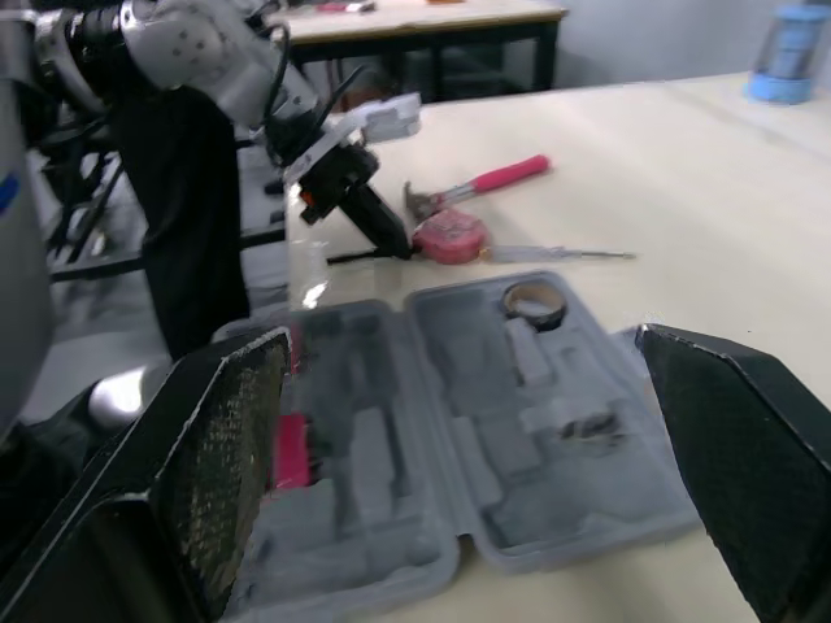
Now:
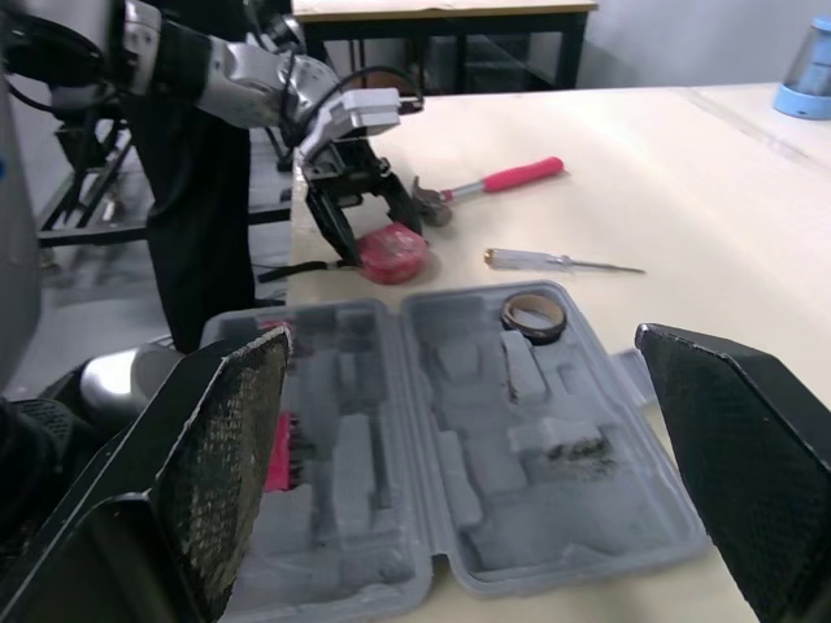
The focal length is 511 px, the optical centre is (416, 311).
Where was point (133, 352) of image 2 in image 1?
[140, 370]
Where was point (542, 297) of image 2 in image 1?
[541, 286]
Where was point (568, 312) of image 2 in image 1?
[567, 298]
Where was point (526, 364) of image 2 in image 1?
[531, 349]
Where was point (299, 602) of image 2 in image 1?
[329, 591]
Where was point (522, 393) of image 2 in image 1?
[530, 377]
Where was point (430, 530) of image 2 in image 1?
[453, 511]
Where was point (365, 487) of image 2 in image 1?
[385, 477]
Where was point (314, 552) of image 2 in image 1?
[340, 543]
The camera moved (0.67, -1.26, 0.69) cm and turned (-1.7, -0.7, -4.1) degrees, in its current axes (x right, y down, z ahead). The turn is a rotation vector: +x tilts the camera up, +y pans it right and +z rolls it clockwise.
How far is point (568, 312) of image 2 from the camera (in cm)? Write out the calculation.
Match in image 1: (567, 298)
Lens distortion: small
With the camera's turn undone = (567, 298) rotated by (1.7, 0.7, 4.1) degrees = (575, 294)
Parallax in y = 294 - 312 = -18 px
Pixels from centre = 294 - 311 = -17 px
Depth = (focal length * move down - pixels from centre * move ahead) / parallax = (511 * (-1.26) - (-17) * 0.69) / (-18) = (-643.86 - (-11.73)) / (-18) = -632.13 / (-18) = 35.1 cm
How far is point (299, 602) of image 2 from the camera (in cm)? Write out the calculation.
Match in image 1: (329, 591)
Lens distortion: small
With the camera's turn undone = (329, 591) rotated by (1.7, 0.7, 4.1) degrees = (318, 564)
Parallax in y = 564 - 602 = -38 px
Pixels from centre = 564 - 311 = 253 px
Depth = (focal length * move down - pixels from centre * move ahead) / parallax = (511 * (-1.26) - 253 * 0.69) / (-38) = (-643.86 - 174.57) / (-38) = -818.43 / (-38) = 21.5 cm
